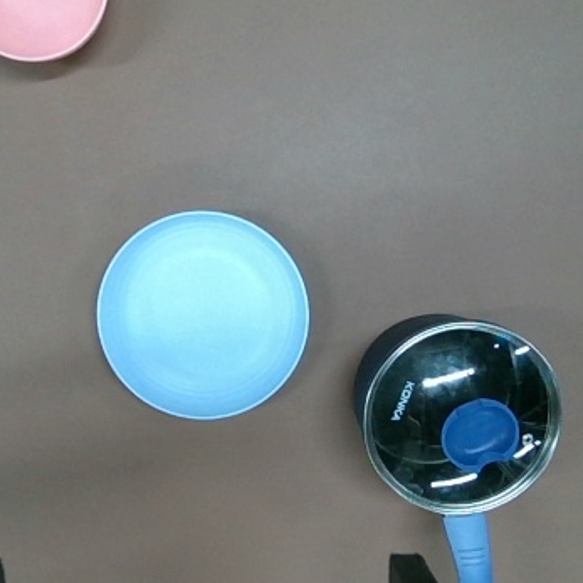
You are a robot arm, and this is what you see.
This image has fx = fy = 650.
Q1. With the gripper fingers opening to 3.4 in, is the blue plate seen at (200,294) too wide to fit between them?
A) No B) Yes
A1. B

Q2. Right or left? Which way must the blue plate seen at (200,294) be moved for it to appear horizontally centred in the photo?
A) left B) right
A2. B

